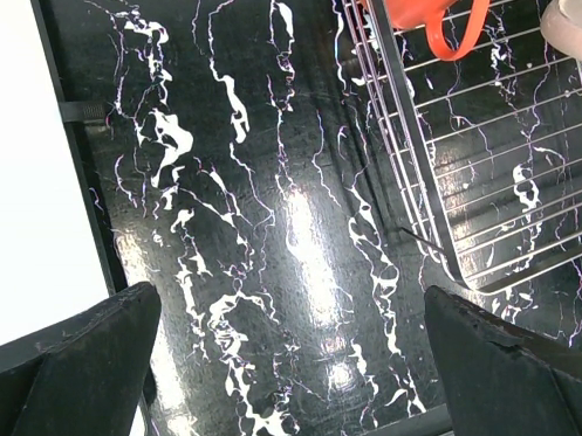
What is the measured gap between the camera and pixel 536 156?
1.382ft

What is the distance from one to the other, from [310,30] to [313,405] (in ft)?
1.029

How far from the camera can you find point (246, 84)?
0.363 m

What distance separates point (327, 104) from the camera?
1.236 ft

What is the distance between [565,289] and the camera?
1.435ft

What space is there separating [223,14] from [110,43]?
87 mm

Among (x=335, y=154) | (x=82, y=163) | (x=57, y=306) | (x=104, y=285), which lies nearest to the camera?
(x=57, y=306)

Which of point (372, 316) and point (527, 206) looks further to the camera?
point (527, 206)

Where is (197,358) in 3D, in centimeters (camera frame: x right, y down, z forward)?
(-7.6, 11.4, 36.7)

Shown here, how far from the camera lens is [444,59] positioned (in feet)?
1.120

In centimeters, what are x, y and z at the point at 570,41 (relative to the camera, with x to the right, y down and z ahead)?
(18.7, -11.8, 30.3)

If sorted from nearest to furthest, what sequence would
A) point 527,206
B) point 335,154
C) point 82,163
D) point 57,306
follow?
point 57,306 → point 82,163 → point 335,154 → point 527,206

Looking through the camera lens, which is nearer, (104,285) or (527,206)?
(104,285)

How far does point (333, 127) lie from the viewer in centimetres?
37.9

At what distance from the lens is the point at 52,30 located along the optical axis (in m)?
0.332

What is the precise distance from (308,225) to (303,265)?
3.4 cm

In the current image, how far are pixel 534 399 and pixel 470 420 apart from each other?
3.3 centimetres

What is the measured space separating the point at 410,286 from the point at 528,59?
23.4cm

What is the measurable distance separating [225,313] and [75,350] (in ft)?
0.929

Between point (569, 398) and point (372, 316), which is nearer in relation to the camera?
point (569, 398)

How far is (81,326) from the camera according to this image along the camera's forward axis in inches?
3.96

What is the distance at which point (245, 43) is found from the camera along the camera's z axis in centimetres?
36.1

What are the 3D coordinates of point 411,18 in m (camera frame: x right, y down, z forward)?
(0.089, -0.148, 0.340)
